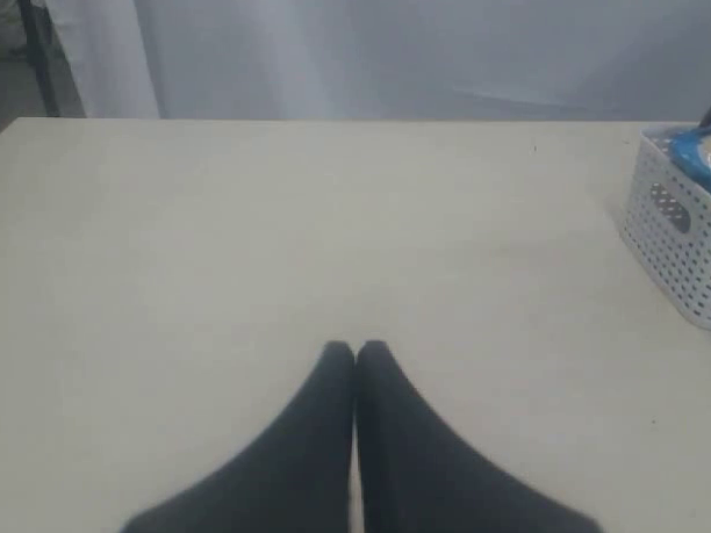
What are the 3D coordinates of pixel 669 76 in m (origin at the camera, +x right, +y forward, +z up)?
(0.432, 0.782, 0.263)

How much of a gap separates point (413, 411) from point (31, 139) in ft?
2.260

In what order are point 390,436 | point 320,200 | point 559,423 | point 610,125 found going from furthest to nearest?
point 610,125
point 320,200
point 559,423
point 390,436

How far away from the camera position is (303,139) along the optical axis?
655 mm

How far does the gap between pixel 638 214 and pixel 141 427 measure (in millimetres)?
400

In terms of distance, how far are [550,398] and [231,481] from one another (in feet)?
1.052

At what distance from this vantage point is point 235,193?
1.811 feet

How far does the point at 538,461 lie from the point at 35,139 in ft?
2.014

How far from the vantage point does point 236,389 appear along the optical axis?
0.356 metres

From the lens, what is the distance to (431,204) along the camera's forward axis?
1.765 ft

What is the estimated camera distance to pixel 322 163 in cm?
60.7

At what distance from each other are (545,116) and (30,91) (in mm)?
927

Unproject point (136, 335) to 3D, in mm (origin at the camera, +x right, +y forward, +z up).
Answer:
(-149, 395, -46)

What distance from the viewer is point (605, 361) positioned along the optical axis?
379 millimetres

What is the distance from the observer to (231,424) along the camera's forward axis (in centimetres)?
33.6

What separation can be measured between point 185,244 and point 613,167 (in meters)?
0.443

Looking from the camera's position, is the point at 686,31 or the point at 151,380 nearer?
the point at 151,380

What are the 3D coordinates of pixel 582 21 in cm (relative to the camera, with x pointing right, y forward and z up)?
(29.4, 73.2, 31.7)

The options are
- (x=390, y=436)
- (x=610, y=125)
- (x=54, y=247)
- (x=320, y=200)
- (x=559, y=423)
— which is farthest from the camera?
(x=610, y=125)

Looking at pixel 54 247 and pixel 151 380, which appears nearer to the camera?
pixel 151 380

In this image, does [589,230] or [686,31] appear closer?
[589,230]

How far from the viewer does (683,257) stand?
0.407 meters

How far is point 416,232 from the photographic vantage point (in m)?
0.500
